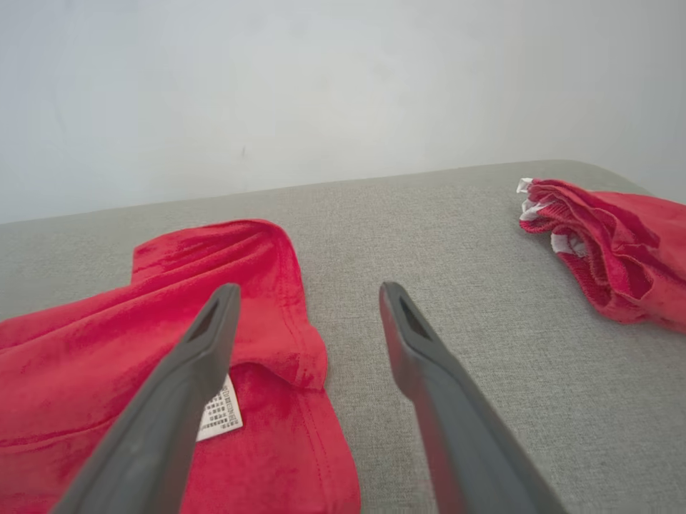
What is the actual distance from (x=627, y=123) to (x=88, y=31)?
2.723ft

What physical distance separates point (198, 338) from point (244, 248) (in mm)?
169

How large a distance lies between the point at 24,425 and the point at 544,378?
27.7 centimetres

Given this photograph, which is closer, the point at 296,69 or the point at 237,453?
the point at 237,453

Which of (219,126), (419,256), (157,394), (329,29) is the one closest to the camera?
(157,394)

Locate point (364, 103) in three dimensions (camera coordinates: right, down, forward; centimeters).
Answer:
(3.3, -23.6, 55.7)

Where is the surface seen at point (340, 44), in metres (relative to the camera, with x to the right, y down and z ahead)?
(-0.004, -0.300, 0.512)

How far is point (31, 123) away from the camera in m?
0.54

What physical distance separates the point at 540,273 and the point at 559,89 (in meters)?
0.43

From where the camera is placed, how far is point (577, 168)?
0.47m

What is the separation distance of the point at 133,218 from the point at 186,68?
257 millimetres

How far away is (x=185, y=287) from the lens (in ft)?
0.71

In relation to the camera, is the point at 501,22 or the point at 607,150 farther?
the point at 607,150

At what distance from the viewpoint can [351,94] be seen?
548 millimetres

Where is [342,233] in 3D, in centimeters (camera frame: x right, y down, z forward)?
(0.0, -2.2, 33.0)

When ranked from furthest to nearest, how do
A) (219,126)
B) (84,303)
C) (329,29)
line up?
(219,126)
(329,29)
(84,303)

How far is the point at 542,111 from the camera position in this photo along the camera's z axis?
573mm

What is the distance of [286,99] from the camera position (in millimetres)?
547

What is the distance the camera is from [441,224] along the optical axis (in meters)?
0.33

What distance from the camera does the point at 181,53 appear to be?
0.50m

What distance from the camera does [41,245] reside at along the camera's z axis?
1.178 ft

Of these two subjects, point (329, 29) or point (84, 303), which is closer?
point (84, 303)

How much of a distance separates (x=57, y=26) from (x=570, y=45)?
731 millimetres
